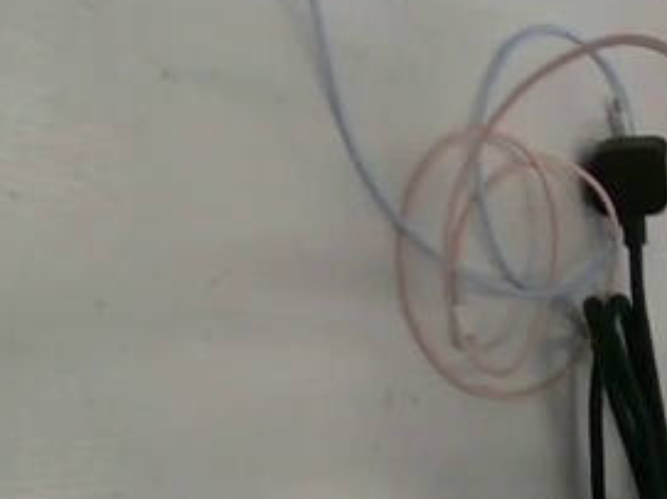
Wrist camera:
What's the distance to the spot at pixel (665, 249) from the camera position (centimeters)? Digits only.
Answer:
53.3
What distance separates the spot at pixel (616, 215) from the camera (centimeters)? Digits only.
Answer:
47.0
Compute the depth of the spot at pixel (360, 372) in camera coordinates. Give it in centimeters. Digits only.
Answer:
38.2
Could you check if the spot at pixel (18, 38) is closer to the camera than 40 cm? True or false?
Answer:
True
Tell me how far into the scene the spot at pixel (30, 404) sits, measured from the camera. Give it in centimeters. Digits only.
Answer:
29.0
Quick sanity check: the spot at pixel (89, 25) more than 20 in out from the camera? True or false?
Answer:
False
